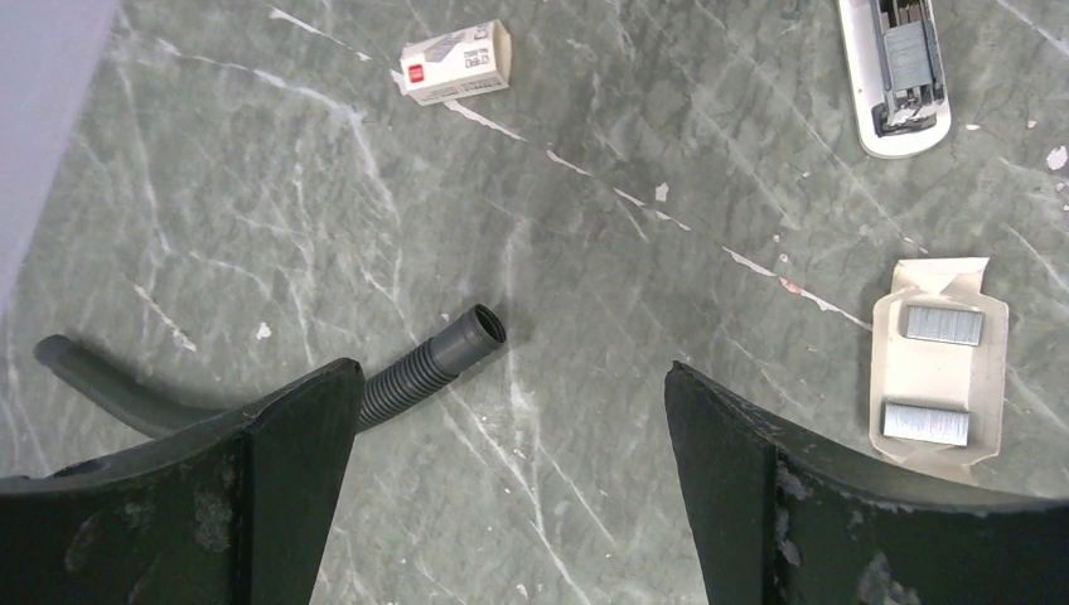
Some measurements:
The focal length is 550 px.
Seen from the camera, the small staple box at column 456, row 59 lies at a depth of 0.273 m.
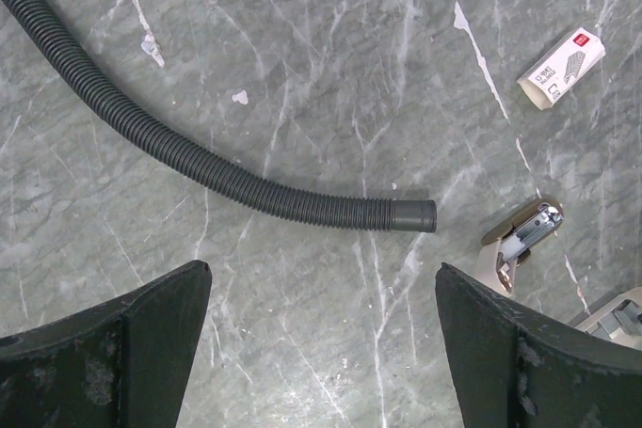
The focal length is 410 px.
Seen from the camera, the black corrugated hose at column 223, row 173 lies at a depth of 0.296 m.
